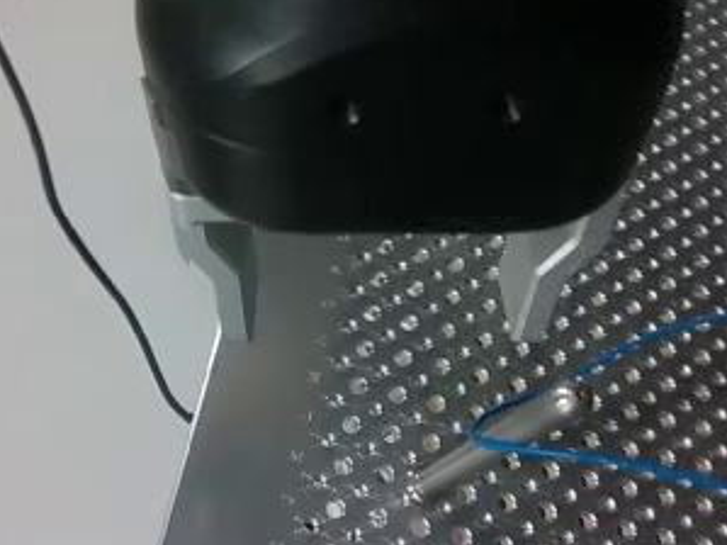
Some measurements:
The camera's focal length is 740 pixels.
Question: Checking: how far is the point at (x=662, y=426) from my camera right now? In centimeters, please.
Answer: 38.8

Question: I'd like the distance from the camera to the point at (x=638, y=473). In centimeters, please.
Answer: 37.3

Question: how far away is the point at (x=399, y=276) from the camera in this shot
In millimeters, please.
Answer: 393

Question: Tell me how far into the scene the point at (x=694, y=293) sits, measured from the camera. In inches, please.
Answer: 16.9

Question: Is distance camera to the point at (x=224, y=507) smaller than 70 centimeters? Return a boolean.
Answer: True

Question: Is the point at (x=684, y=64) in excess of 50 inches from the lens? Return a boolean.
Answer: False

